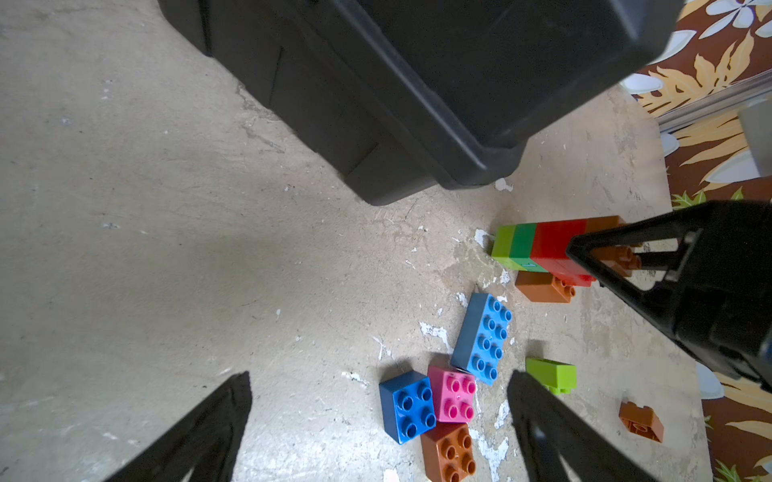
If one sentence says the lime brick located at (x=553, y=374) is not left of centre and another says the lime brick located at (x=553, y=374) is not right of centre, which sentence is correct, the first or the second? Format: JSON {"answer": "the first"}
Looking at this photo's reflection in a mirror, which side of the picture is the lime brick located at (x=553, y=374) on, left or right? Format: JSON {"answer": "left"}
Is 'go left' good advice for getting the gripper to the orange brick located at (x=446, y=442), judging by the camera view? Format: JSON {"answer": "no"}
